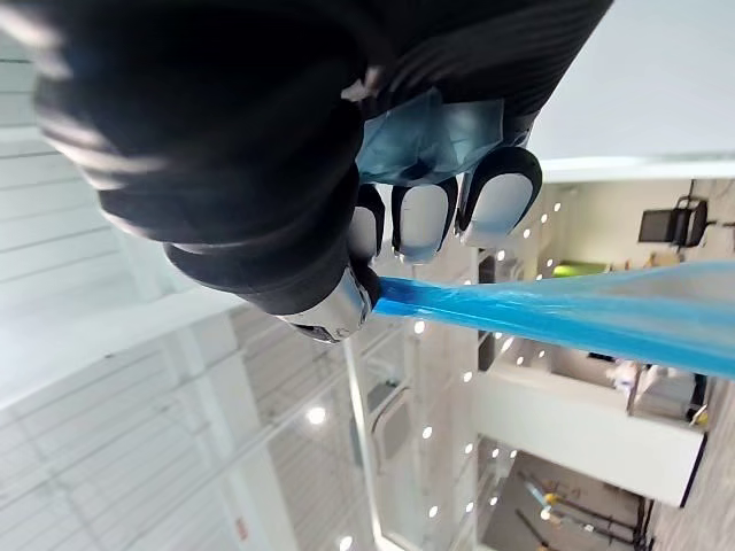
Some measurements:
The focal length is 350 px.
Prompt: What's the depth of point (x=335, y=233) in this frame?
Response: 8cm.

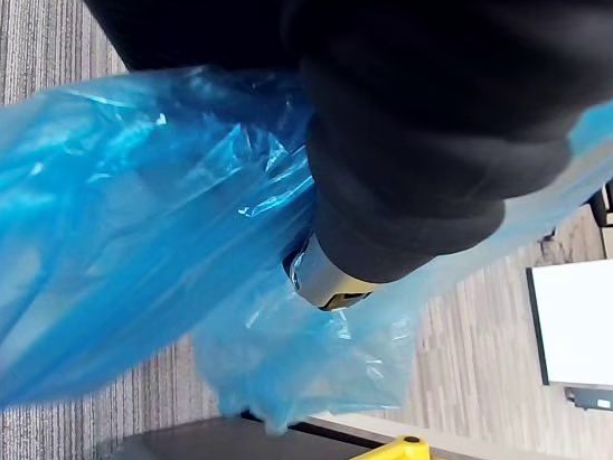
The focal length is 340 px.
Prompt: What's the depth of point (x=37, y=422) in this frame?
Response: 51cm.

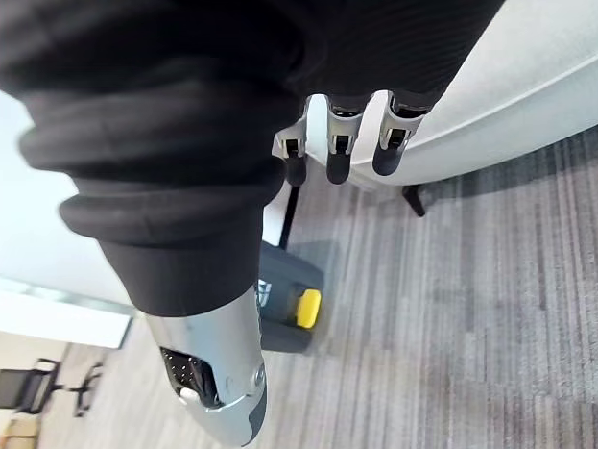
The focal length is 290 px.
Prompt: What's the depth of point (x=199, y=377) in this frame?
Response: 7cm.

